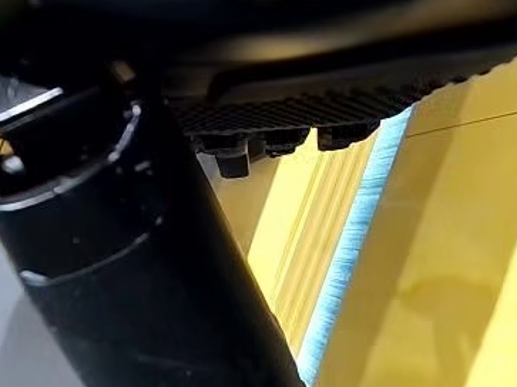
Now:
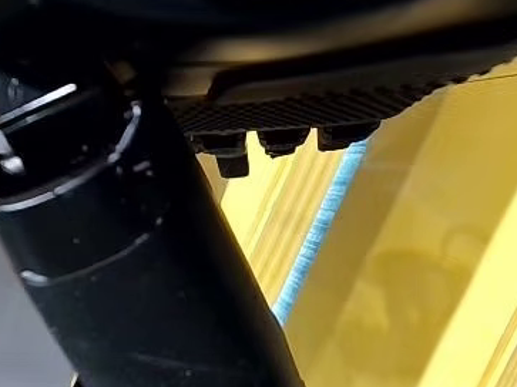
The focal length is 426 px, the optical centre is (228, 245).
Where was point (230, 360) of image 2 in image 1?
on the gripper
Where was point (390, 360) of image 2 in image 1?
out of view
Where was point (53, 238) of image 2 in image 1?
on the gripper
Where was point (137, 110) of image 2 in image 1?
on the gripper
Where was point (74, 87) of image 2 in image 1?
on the gripper
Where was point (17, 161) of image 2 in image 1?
on the gripper
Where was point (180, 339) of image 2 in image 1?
on the gripper
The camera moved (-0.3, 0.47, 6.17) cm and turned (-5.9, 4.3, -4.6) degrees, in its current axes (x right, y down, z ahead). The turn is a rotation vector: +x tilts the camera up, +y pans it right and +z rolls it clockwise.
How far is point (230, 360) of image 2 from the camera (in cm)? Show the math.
Match in image 1: it moves with the camera, so can't triangulate
Depth by eye ≈ 6.9 cm
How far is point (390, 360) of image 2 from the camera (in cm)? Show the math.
Match in image 1: out of view, so can't triangulate
Depth by eye ≈ 62.6 cm
